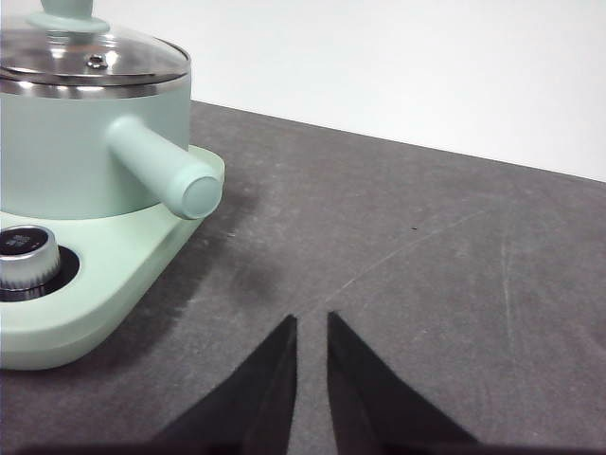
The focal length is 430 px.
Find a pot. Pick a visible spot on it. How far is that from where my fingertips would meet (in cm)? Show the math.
Where the fingertips would meet: at (314, 328), depth ≈ 12.3 cm
Pot: at (86, 153), depth ≈ 25.9 cm
Forward = object depth − fingertip depth = 25.9 − 12.3 = 13.6 cm
Right of the fingertips ≈ -13.6 cm
Down from the fingertips ≈ -7.4 cm
Total distance = √(forward² + right² + down²) = √(13.6² + (-13.6)² + (-7.4)²) = 20.6 cm
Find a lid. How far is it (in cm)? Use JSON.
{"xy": [90, 59], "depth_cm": 25.2}
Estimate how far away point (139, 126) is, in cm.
26.2
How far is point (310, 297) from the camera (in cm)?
33.8
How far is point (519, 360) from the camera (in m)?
0.312
